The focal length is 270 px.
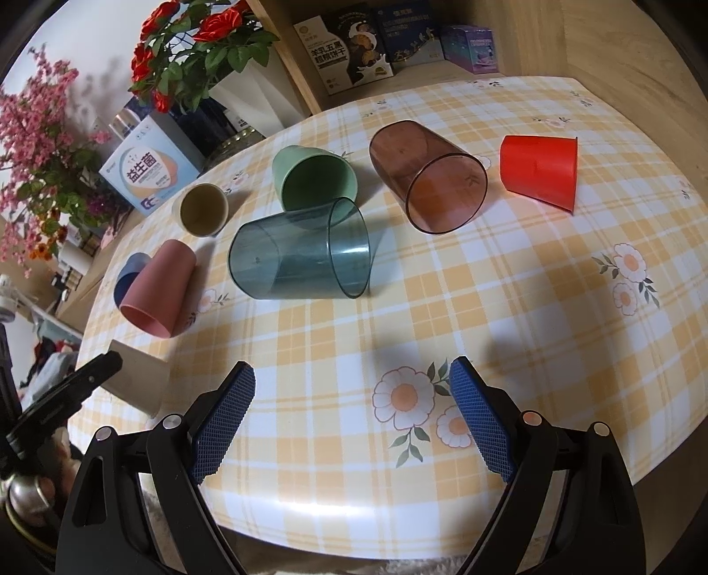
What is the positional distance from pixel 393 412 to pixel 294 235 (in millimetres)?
126

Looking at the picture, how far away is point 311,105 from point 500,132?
328mm

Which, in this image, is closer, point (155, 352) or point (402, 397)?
point (402, 397)

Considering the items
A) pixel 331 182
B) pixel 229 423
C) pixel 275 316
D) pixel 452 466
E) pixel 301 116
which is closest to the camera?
pixel 229 423

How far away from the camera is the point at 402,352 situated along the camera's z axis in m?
0.171

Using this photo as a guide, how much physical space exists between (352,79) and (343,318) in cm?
62.4

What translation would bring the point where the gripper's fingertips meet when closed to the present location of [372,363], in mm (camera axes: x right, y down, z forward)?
(14, 9, 45)

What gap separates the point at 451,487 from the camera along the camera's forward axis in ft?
0.388

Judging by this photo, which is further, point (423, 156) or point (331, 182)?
point (331, 182)

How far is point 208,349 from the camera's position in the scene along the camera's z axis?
234 mm

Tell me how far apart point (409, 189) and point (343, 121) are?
306 millimetres

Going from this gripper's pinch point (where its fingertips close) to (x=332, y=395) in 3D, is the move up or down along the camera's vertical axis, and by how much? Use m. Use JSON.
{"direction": "down", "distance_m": 0.031}

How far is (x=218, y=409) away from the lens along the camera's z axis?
8.0 centimetres

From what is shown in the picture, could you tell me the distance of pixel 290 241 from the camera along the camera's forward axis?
168mm

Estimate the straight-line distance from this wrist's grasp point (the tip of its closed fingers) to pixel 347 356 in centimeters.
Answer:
5.5

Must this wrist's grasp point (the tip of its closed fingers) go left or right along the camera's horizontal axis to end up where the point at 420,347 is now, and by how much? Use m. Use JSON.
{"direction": "right", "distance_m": 0.044}

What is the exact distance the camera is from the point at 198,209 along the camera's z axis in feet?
1.044

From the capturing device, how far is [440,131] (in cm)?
28.1

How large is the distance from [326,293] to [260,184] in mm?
259

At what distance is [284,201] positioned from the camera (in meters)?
0.220

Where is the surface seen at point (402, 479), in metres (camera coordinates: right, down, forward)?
(0.031, 0.108, 0.131)

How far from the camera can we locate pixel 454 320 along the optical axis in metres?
0.169

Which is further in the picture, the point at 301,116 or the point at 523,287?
the point at 301,116

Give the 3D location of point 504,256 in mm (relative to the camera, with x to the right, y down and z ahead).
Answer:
(113, -27, 176)

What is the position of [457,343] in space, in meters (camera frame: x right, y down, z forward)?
(0.068, 0.031, 0.161)

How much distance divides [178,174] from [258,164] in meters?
0.356

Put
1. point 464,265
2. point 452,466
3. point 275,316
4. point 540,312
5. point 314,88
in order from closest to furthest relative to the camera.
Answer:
point 452,466
point 540,312
point 464,265
point 275,316
point 314,88
